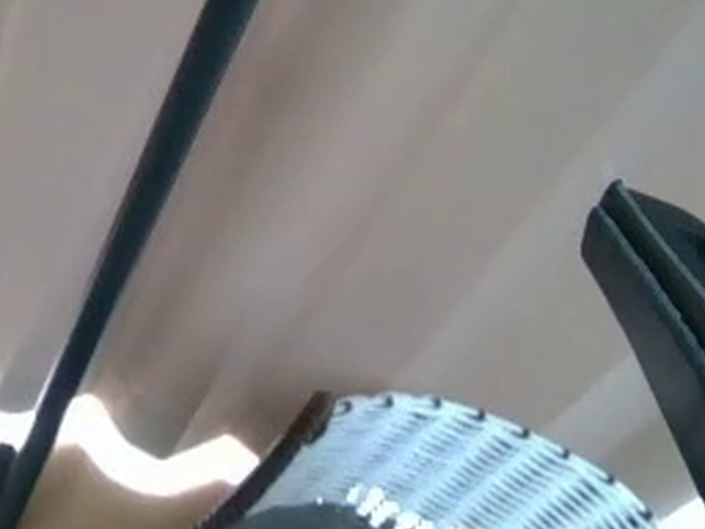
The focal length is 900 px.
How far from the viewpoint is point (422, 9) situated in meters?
0.677

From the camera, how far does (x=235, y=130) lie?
0.734 meters

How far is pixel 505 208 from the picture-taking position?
0.818m

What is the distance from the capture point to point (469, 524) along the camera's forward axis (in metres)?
0.752

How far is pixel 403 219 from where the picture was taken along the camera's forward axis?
828 millimetres

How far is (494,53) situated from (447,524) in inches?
14.99

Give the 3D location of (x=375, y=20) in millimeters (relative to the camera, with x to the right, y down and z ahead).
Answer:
(16, -182, 677)

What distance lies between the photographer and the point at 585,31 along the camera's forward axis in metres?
0.702

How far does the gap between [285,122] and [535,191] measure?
0.750 ft

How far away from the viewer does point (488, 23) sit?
0.691m

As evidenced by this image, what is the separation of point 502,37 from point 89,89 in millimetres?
318

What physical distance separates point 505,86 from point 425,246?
181mm

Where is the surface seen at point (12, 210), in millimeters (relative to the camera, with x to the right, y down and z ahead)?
(-298, -47, 748)

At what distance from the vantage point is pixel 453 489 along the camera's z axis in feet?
2.389

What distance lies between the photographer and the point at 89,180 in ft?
2.401

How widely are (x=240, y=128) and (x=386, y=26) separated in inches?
5.66

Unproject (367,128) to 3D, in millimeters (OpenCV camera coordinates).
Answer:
(10, -113, 752)

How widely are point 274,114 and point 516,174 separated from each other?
218 mm
